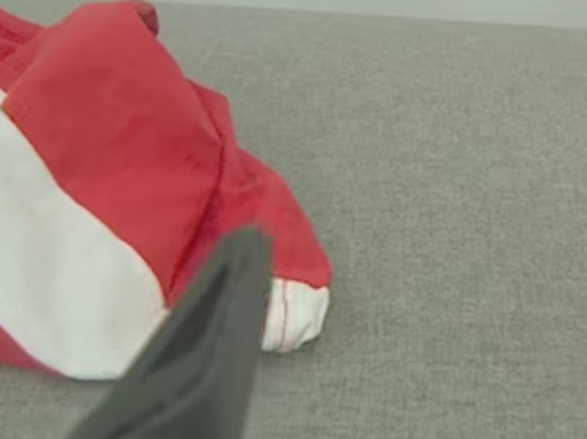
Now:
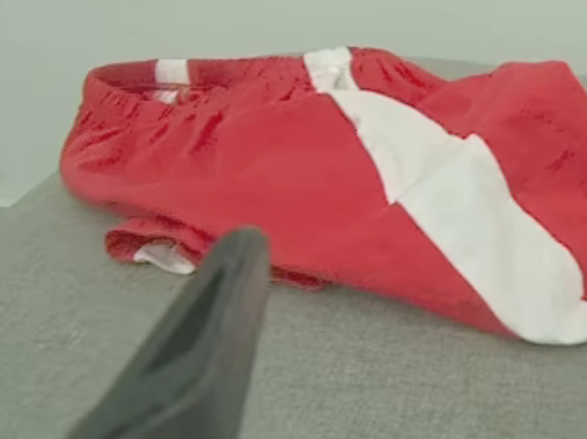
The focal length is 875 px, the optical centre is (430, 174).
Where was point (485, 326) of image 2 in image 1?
[20, 364]
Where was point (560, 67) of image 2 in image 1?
[134, 7]
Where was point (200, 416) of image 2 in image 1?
on the gripper
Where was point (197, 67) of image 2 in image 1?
out of view
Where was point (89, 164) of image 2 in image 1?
out of view
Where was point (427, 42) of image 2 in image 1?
out of view
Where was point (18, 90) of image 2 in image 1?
out of view
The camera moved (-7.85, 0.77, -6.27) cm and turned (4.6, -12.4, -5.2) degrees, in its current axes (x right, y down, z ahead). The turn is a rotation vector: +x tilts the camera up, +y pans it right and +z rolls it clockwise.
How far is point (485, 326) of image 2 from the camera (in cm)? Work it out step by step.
Match in image 1: (20, 364)
Lens distortion: small
Corrected for the turn = (20, 364) rotated by (-4.6, 12.4, 5.2) degrees = (210, 394)
Parallax in x = 210 − 485 = -275 px
Pixels from centre = 210 − 430 = -220 px
Depth = (focal length × move right − pixels from centre × move ahead) / parallax = (875 × (-7.85) − (-220) × (-6.27)) / (-275) = (-6868.75 − 1379.4) / (-275) = -8248.15 / (-275) = 30.0 cm
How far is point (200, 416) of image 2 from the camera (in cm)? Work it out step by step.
Match in image 1: it moves with the camera, so can't triangulate
Estimated depth ≈ 7.9 cm
